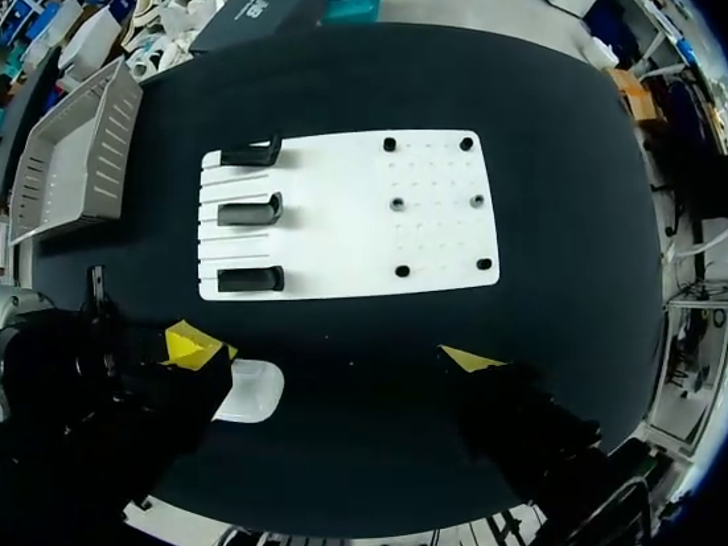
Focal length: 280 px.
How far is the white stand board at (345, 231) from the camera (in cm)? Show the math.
True span ≈ 15.9 cm
Edges: (340, 133), (350, 297)
Span in pixels = √((350 - 340)² + (297 - 133)²) = 164 px
Distance = focal length × true span / span in pixels = 280 × 15.9 / 164 = 27.1 cm
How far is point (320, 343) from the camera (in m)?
0.255
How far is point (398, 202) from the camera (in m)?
0.244
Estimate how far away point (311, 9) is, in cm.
51.3
